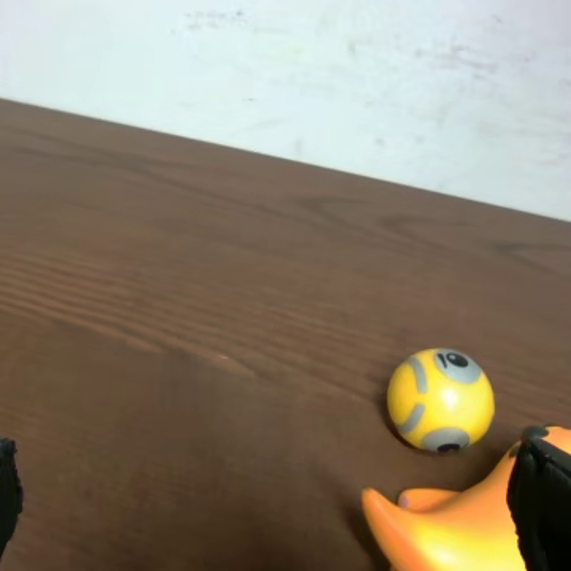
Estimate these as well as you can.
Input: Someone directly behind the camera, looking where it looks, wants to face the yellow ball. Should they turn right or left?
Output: right
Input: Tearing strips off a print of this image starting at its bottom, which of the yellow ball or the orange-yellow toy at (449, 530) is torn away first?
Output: the orange-yellow toy
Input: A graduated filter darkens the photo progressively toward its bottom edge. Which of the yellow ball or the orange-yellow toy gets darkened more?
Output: the orange-yellow toy
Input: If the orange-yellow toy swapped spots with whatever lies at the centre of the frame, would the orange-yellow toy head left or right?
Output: left
